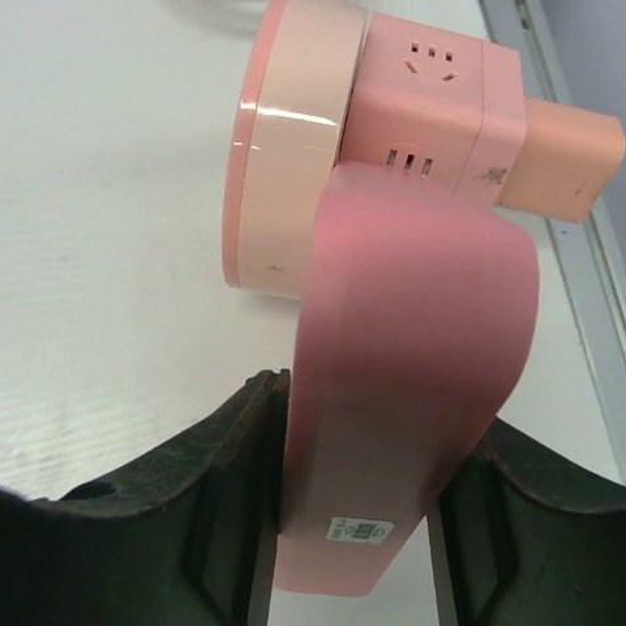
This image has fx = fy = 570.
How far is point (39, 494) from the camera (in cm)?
19.8
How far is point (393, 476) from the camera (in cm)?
10.0
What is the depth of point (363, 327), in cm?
7.7
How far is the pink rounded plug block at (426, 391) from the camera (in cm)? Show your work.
True size: about 3.1 cm
Opposite edges: (295, 372), (503, 403)
Size in pixels = sqrt((503 - 295)^2 + (403 - 372)^2) = 210 px
Distance = focal length * true size / size in pixels = 570 * 3.1 / 210 = 8.4 cm
